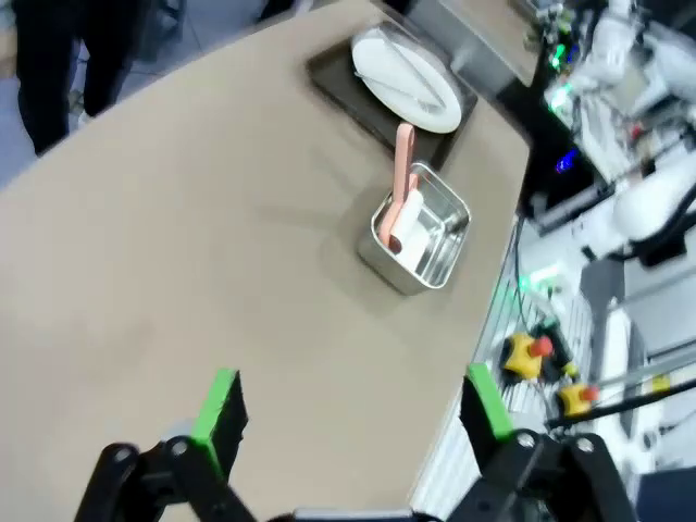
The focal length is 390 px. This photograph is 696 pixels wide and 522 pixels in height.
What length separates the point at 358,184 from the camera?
0.57 m

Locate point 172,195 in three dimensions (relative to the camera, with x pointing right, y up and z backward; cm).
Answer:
(-20.0, 8.3, -42.0)

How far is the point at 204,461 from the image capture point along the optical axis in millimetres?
89

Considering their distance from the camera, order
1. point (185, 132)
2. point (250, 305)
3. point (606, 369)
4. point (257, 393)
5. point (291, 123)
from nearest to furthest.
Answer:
1. point (257, 393)
2. point (250, 305)
3. point (185, 132)
4. point (291, 123)
5. point (606, 369)

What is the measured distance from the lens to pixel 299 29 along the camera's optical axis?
0.66 metres

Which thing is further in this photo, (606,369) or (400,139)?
(606,369)

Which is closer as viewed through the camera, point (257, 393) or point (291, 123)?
point (257, 393)

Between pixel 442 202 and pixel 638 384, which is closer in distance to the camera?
pixel 442 202

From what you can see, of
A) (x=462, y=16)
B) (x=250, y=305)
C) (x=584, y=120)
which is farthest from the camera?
(x=584, y=120)

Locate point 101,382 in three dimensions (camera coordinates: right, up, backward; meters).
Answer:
(-0.228, -0.108, -0.310)

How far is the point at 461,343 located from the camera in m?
0.55

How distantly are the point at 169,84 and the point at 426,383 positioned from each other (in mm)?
537

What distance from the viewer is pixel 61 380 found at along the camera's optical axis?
0.29 m

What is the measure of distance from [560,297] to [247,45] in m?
0.93

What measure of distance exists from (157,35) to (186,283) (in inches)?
66.70

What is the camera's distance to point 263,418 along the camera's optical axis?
37.6cm

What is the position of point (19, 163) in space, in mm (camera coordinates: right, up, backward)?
(-1168, 369, -1030)

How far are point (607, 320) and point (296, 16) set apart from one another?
120.3cm

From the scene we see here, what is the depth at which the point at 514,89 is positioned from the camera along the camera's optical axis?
5.360ft

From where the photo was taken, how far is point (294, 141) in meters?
0.54

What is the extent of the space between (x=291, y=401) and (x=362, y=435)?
93mm

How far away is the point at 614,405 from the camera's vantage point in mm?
609

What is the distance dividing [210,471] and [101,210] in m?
0.38
